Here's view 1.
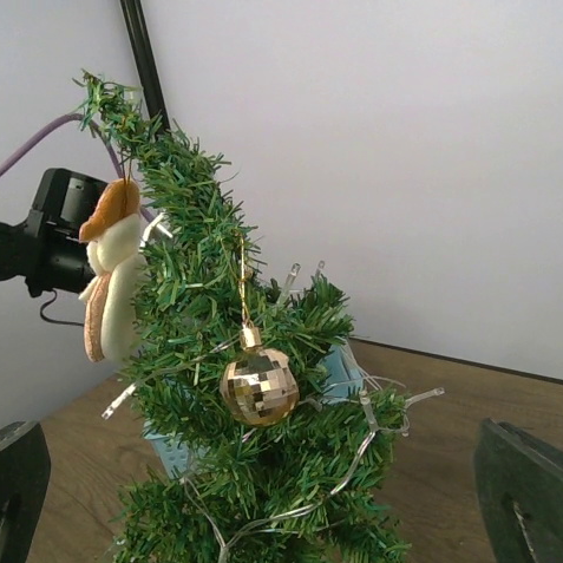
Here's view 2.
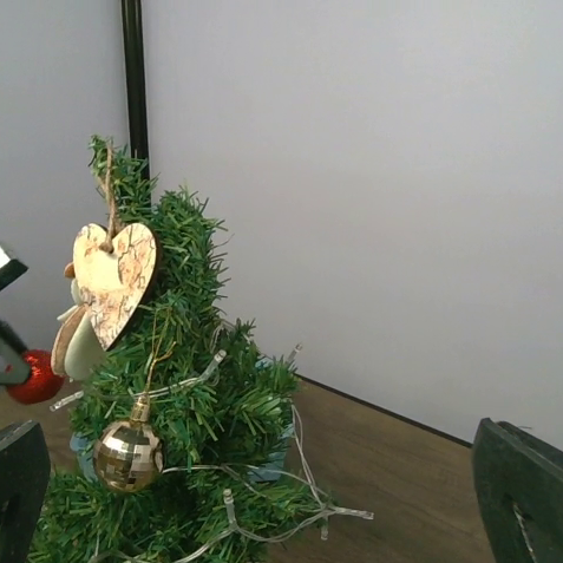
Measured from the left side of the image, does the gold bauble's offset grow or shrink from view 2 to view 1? grow
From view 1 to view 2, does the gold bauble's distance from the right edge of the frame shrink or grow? grow
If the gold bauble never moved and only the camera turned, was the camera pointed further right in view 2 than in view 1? yes
